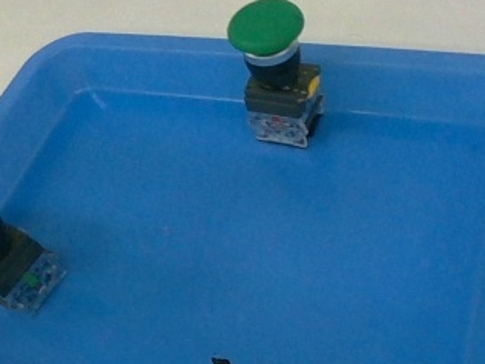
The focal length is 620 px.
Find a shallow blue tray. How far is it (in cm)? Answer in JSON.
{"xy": [367, 257], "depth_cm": 30.2}
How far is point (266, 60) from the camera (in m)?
0.30
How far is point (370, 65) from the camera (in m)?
0.33
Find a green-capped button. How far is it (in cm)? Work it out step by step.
Location: (267, 23)
Edges: (229, 36), (302, 18)
Apparent size = sqrt((302 - 229)^2 + (36 - 18)^2) = 75 px
Real size: about 3.6 cm
Depth = focal length * real size / apparent size = 620 * 3.6 / 75 = 29.8 cm
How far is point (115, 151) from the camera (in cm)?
38.1
